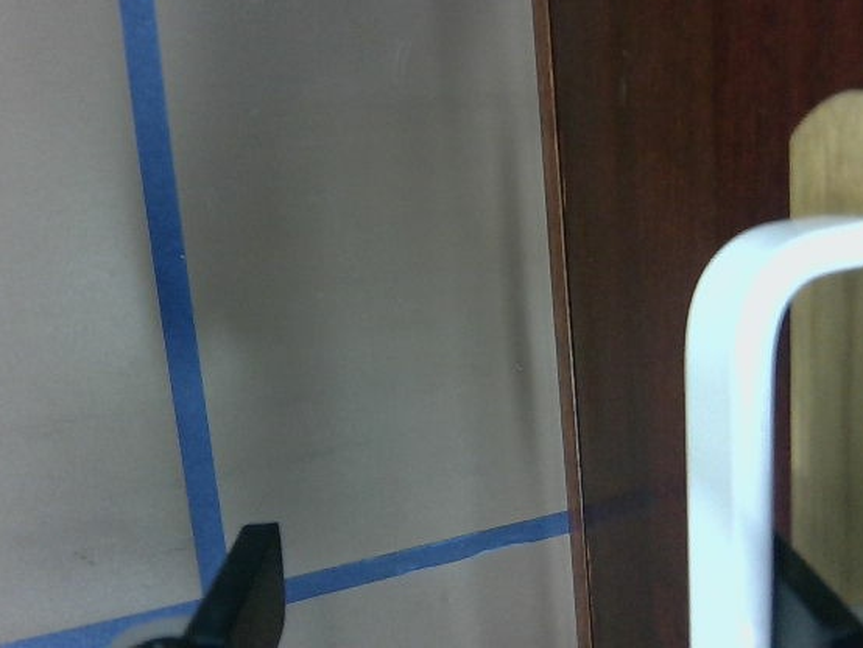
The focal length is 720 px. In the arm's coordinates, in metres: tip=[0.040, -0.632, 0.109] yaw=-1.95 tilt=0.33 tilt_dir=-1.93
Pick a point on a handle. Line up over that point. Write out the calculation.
Handle: at (732, 430)
Spot straight below the gripper: (377, 405)
Gap right in the image ≈ 0.029 m
Gap up in the image ≈ 0.032 m (measured in the arm's xy plane; from this camera angle, the point appears below the landing spot)
Image right, in the arm's axes = (cos(yaw), sin(yaw)) = (cos(-1.95), sin(-1.95)) = (-0.370, -0.929)
Image up, in the arm's axes = (-sin(yaw), cos(yaw)) = (0.929, -0.370)
Move = gap right · image right + gap up · image up = 0.029 · (-0.370, -0.929) + 0.032 · (0.929, -0.370) = (0.019, -0.039) m
Goal = tip + move = (0.040, -0.632) + (0.019, -0.039) = (0.059, -0.671) m
Distance to move = √(0.019² + (-0.039)²) = 0.043 m
Lined up already (within 0.02 m)? 0.043 ≥ 0.02, so no
